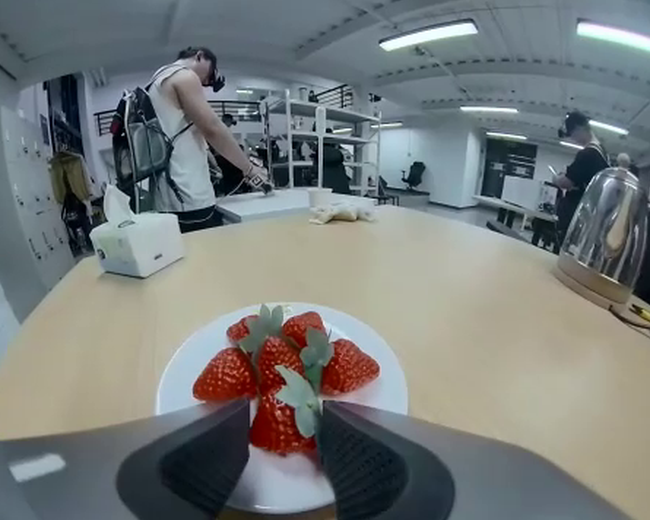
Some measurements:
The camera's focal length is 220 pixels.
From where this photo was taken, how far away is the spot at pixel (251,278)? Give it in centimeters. Somewhere near 25.9 cm.
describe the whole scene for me A gripper is reaching toward a white plate of strawberries on a light wood table, with a tissue box on the left and a clear dome on a wooden base on the right. Behind it, a person in a white sleeveless top with a backpack and headgear is working at another table near a white shelf rack. It's a large indoor room with strip lights, and another person in dark clothes stands on the right.
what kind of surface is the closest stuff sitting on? It's sitting on a smooth, light wood-toned tabletop.
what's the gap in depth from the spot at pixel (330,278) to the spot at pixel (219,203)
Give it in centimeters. The gap is 67.4 cm.
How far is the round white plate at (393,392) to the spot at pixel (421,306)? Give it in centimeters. The distance is about 12.1 cm.
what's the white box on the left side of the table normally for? It's a tissue box, used for dispensing tissues one at a time.
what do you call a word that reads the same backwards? A palindrome
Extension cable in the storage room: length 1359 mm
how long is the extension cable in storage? The extension cable is 1359 mm long.
